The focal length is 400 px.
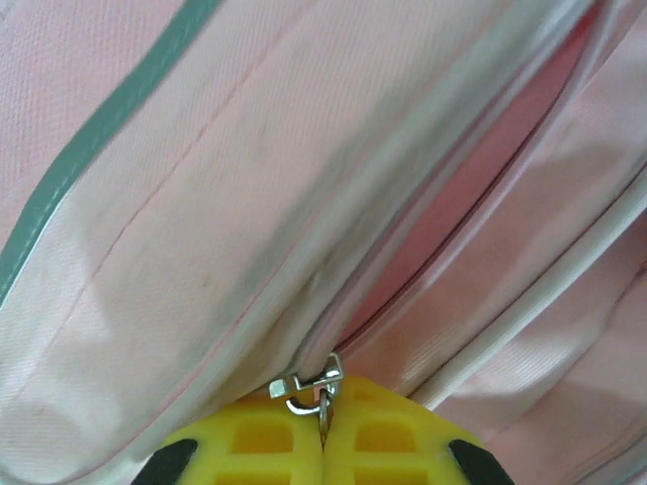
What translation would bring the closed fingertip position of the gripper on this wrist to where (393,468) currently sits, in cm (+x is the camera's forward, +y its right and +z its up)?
(-3.5, 1.0, 0.3)

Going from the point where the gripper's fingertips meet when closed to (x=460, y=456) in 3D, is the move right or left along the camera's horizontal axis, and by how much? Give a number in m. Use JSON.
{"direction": "right", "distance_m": 0.020}

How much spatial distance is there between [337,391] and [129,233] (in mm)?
56

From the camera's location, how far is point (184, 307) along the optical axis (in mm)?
86

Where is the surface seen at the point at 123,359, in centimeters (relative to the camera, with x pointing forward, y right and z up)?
(9.0, -4.5, -2.6)

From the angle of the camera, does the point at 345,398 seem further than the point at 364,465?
Yes

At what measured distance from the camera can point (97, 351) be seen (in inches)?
3.56

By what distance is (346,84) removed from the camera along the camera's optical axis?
7.6cm

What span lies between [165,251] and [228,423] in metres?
0.039

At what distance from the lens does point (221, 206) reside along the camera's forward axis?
8.3cm

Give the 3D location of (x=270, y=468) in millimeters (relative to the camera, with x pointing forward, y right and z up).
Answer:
(58, -8, -33)

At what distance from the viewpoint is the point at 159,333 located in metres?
0.088

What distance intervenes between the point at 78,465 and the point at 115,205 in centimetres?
6.2

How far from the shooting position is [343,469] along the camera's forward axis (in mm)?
56

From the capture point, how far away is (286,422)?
7.0cm

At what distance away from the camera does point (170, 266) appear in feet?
0.284

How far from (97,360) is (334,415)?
2.25 inches

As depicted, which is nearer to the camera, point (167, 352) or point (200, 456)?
point (200, 456)

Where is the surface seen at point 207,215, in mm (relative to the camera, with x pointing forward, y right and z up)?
(84, -24, 6)

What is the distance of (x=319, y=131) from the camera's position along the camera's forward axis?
7.7 centimetres

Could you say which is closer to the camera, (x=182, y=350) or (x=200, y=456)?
(x=200, y=456)

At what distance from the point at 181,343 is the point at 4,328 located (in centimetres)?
4.1

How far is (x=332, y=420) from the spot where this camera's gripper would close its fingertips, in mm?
24
